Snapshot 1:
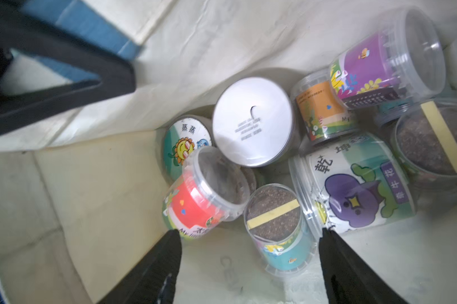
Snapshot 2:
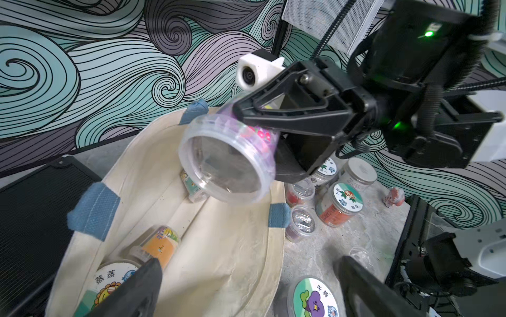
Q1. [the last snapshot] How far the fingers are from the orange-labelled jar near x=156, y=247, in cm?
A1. 28.9

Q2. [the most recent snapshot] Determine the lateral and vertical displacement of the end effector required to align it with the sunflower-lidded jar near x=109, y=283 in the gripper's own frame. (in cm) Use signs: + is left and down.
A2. [19.5, 16.4]

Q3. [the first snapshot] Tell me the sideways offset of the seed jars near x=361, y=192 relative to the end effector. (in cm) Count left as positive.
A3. -9.5

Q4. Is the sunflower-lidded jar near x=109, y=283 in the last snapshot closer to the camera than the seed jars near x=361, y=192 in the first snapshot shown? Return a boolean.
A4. False

